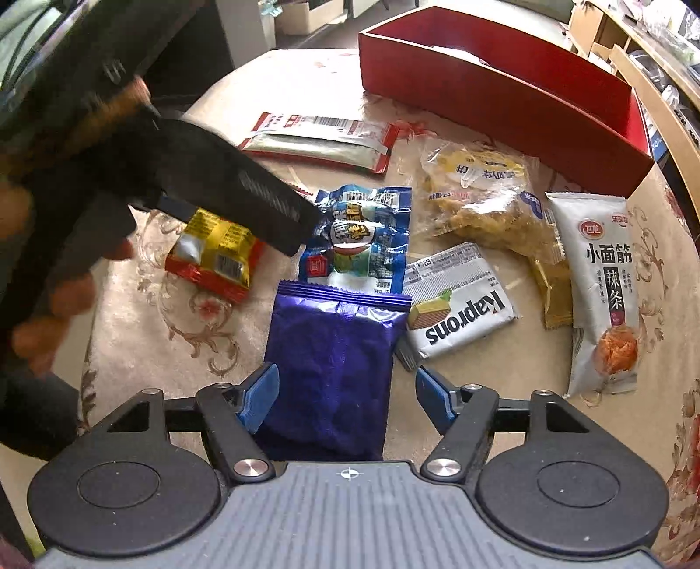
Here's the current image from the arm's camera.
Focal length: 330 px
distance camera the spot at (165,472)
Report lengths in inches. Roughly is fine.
Roughly 2 in
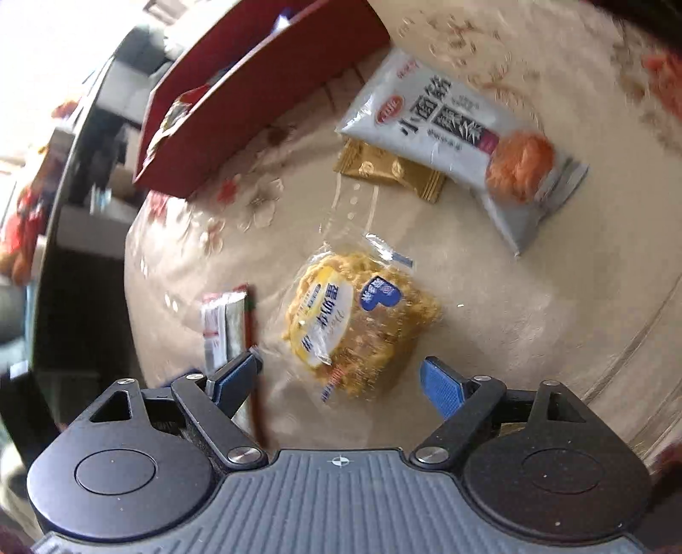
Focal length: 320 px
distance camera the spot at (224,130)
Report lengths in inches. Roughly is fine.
Roughly 10 in
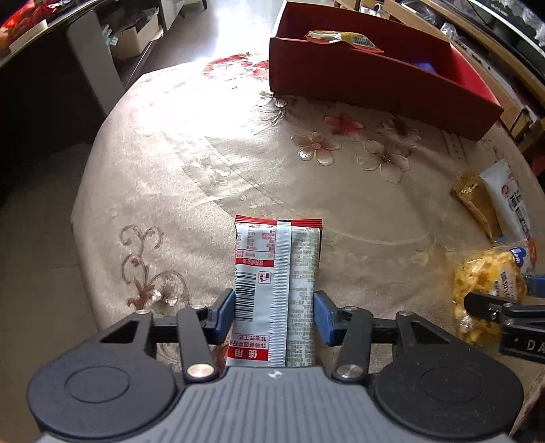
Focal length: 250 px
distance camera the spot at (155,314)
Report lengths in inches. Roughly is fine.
Roughly 6 in
